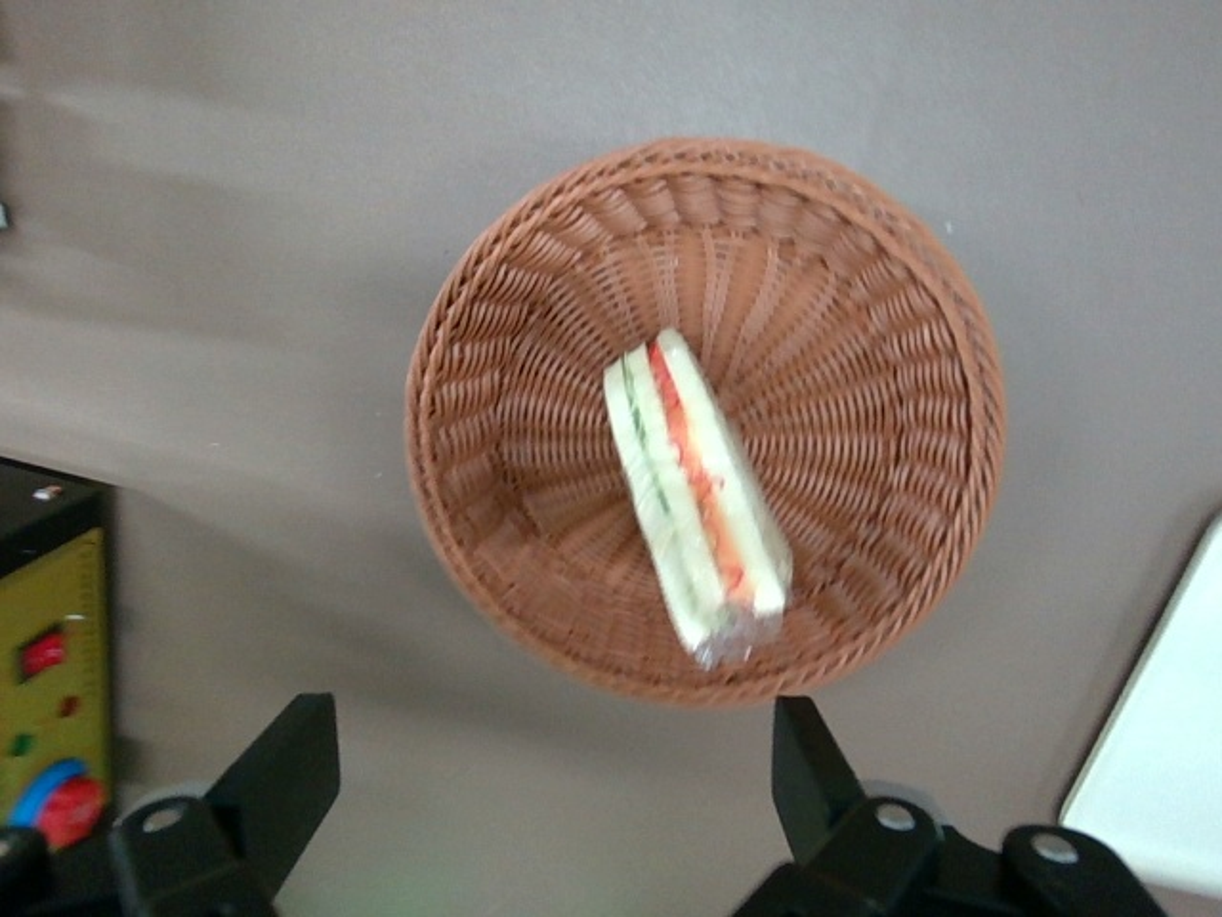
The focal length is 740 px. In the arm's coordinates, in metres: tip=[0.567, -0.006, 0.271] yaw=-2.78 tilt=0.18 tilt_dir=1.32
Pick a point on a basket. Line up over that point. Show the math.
Basket: pixel (499, 499)
Going straight down, the gripper lands at: (633, 445)
Offset right in the picture ≈ -0.081 m
Offset up in the picture ≈ -0.047 m
Picture right, in the arm's axes = (cos(yaw), sin(yaw)) = (cos(-2.78), sin(-2.78)) = (-0.935, -0.354)
Picture up, in the arm's axes = (-sin(yaw), cos(yaw)) = (0.354, -0.935)
Move = offset right * picture right + offset up * picture up = -0.081 * (-0.935, -0.354) + (-0.047) * (0.354, -0.935) = (0.059, 0.073) m
Goal = tip + move = (0.567, -0.006) + (0.059, 0.073) = (0.626, 0.067) m
Distance to move = sqrt(0.059^2 + 0.073^2) = 0.094 m
Already lined up (within 0.02 m)? 0.094 >= 0.02, so no
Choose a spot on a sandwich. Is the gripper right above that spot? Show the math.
Sandwich: pixel (695, 503)
Going straight down, the gripper lands at: (633, 445)
Offset right in the picture ≈ 0.029 m
Offset up in the picture ≈ -0.019 m
Picture right, in the arm's axes = (cos(yaw), sin(yaw)) = (cos(-2.78), sin(-2.78)) = (-0.935, -0.354)
Picture up, in the arm's axes = (-sin(yaw), cos(yaw)) = (0.354, -0.935)
Move = offset right * picture right + offset up * picture up = 0.029 * (-0.935, -0.354) + (-0.019) * (0.354, -0.935) = (-0.034, 0.007) m
Goal = tip + move = (0.567, -0.006) + (-0.034, 0.007) = (0.533, 0.001) m
Distance to move = sqrt((-0.034)^2 + 0.007^2) = 0.035 m
Lined up (within 0.02 m)? 0.035 >= 0.02, so no
